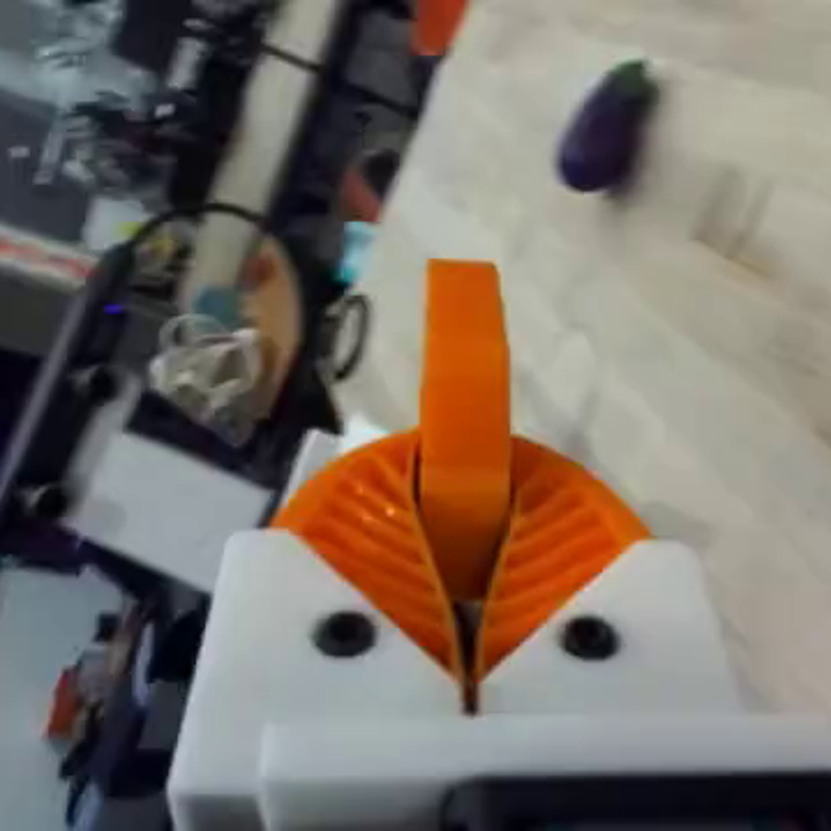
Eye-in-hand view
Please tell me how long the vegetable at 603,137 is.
8.9 cm
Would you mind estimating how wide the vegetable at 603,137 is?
4.4 cm
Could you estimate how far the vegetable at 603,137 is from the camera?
54.1 cm
